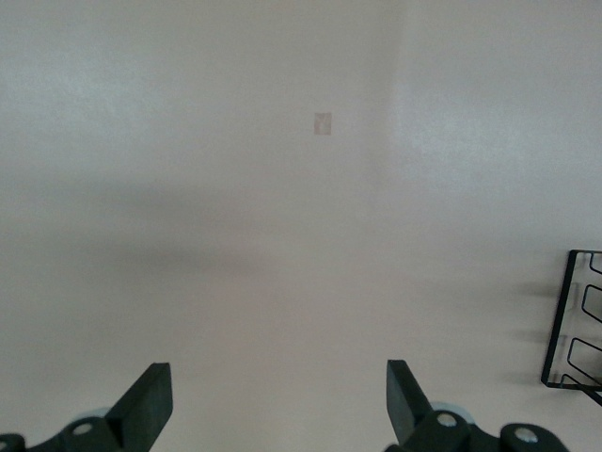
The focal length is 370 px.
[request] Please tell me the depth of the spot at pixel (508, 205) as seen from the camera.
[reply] ~53.4 centimeters
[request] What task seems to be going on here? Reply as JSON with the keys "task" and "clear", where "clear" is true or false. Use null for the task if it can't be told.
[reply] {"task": null, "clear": false}
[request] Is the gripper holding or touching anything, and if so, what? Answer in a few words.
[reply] Nothing that can be seen
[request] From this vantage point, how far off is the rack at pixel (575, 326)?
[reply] ~57.1 centimeters
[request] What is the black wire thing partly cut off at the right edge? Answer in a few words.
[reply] Part of a black wire rack
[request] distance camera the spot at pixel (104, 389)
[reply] ~58.9 centimeters
